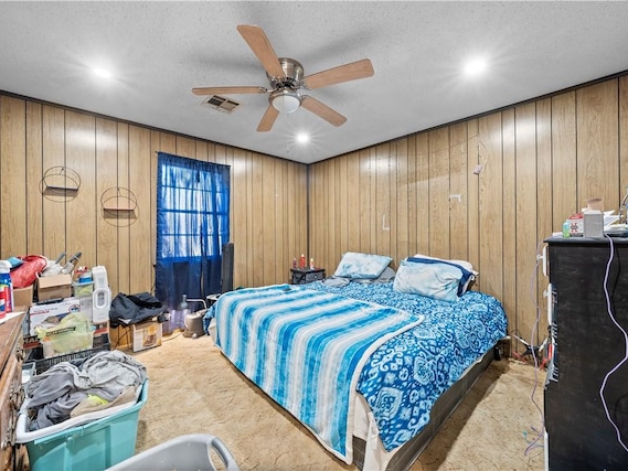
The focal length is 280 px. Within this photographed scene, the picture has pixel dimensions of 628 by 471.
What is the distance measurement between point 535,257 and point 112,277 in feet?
14.4

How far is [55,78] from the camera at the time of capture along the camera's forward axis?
2.27 m

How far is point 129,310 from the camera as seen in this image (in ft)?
9.54

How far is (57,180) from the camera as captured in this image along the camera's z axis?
273cm

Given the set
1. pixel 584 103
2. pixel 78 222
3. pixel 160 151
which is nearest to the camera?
pixel 584 103

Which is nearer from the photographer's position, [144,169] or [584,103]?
[584,103]

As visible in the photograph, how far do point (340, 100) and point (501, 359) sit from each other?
3001mm

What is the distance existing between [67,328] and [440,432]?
9.80 feet

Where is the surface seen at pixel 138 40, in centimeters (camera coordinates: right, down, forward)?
(-118, -131, 183)

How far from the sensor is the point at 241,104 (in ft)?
8.92

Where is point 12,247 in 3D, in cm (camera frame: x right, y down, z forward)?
(-279, 11, 251)

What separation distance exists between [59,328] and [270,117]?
2.53 m

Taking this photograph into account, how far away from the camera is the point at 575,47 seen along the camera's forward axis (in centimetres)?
194

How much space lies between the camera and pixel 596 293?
3.90ft

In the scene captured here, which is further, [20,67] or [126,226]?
[126,226]

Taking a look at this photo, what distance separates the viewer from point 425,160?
3.44m

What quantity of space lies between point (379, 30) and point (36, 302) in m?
3.42

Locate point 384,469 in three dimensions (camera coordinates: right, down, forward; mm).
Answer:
(343, 1140, 1347)

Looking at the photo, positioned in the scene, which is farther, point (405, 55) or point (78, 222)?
point (78, 222)

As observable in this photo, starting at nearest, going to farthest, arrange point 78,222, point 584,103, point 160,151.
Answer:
1. point 584,103
2. point 78,222
3. point 160,151

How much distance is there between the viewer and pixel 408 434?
1.38 m

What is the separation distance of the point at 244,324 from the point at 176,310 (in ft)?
5.47

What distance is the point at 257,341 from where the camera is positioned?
6.96ft
